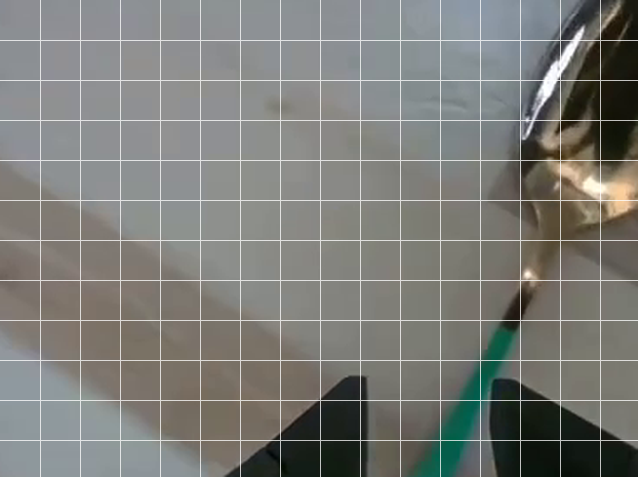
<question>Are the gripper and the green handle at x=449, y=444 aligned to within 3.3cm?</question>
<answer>yes</answer>
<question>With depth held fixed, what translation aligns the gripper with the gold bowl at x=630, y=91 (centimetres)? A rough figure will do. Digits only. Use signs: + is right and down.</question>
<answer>(4, -6)</answer>
